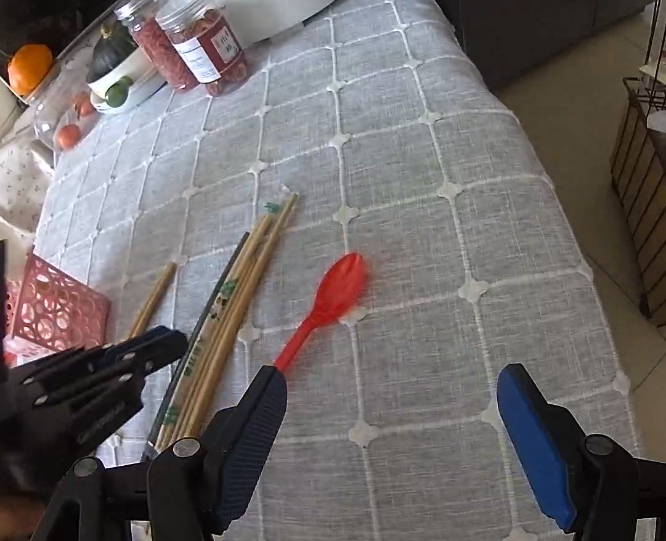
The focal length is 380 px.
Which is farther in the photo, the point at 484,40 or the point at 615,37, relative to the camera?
the point at 615,37

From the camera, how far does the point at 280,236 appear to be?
0.878 ft

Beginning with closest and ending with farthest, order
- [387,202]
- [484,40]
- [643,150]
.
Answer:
[387,202]
[643,150]
[484,40]

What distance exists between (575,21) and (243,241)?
0.771 meters

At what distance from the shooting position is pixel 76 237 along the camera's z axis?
0.379 meters

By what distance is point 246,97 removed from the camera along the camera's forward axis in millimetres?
356

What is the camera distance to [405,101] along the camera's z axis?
27.9 cm

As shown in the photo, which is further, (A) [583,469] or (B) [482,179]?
(B) [482,179]

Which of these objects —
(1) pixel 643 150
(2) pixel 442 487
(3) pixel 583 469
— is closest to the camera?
(3) pixel 583 469

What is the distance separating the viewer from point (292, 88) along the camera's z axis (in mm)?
335

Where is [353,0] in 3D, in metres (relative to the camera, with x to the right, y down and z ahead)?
(0.011, -0.321, 0.370)

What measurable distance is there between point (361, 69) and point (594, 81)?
0.589m

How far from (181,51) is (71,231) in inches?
9.78

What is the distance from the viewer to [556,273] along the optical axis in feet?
0.615

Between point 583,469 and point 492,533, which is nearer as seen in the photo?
point 583,469

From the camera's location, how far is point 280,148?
0.306 m

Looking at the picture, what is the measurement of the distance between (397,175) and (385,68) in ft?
0.404

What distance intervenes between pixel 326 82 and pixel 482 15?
1.085ft

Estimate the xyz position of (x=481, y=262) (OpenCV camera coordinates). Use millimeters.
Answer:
(85, -5, 207)

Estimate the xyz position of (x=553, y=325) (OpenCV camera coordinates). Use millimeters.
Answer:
(117, 30, 177)

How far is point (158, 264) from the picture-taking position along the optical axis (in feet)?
1.007

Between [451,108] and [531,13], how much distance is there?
0.453m

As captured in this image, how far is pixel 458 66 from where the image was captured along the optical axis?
0.275 meters
